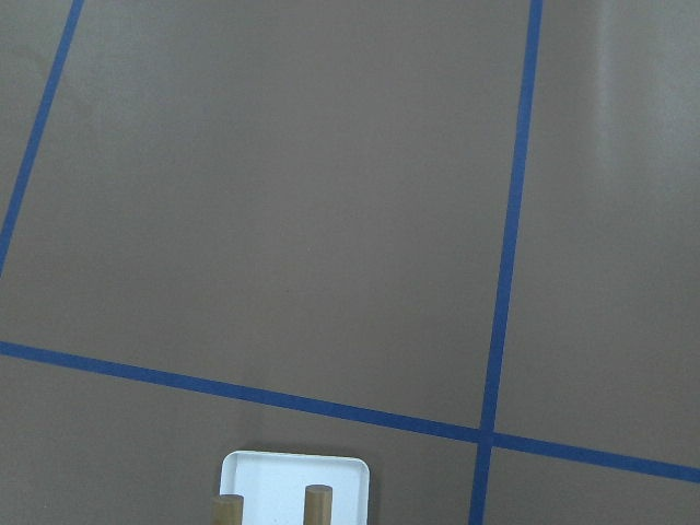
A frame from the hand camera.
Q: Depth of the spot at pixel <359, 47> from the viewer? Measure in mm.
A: 433 mm
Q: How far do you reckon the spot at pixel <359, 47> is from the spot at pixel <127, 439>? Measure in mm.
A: 364 mm
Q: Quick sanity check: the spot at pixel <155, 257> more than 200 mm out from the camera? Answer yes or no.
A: yes
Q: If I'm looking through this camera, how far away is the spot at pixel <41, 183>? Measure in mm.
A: 422 mm
